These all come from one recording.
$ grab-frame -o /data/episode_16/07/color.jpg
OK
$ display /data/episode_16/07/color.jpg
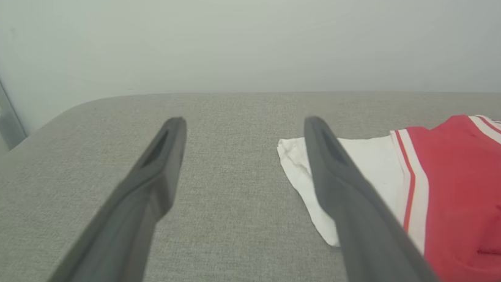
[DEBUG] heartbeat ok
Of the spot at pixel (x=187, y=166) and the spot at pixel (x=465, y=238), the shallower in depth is the spot at pixel (x=465, y=238).
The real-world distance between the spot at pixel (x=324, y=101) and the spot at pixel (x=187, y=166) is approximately 8.6 inches.
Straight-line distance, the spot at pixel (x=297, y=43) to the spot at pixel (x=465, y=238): 18.4 inches.
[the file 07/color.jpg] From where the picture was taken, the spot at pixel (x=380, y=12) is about 20.8 inches away.
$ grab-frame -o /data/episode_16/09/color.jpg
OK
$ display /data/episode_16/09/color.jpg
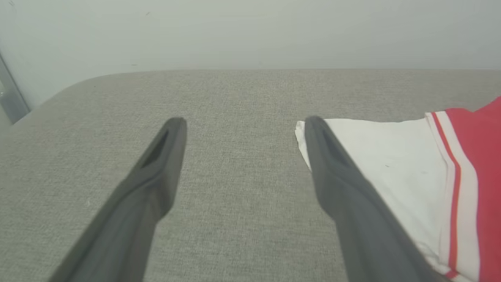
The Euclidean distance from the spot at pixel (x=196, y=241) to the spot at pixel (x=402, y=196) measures 5.8 inches.
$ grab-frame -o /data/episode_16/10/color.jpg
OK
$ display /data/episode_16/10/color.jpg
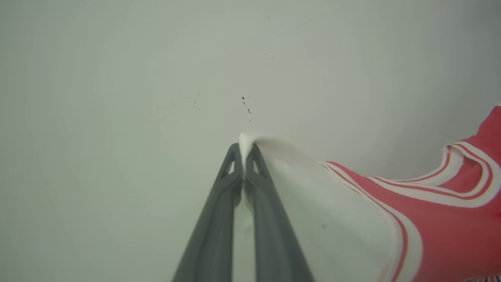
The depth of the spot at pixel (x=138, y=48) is 14.8 inches.
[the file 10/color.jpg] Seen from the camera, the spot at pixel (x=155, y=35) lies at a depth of 14.9 inches.
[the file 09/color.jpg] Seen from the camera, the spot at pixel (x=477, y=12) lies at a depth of 18.7 inches.
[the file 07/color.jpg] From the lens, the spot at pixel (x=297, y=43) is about 22.8 inches away.
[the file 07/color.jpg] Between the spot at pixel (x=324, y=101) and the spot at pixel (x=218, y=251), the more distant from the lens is the spot at pixel (x=324, y=101).
